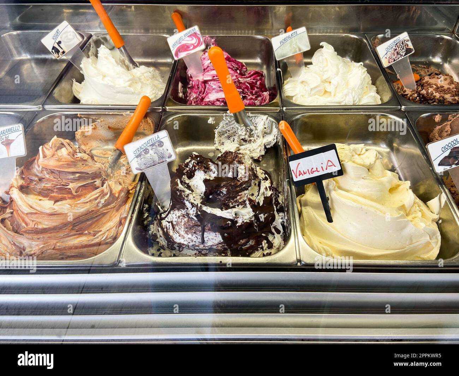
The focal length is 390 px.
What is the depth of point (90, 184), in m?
0.56
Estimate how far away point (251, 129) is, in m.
0.68
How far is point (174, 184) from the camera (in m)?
0.56
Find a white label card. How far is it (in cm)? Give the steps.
Position in the image: (315, 165)
Edge pixels: (290, 172), (339, 159)
Apparent size = √((339 - 290)² + (172 - 159)²) = 51 px
Actual size ≈ 6.4 cm
Distance from the camera = focal length × actual size / apparent size = 390 × 6.4 / 51 = 48.9 cm
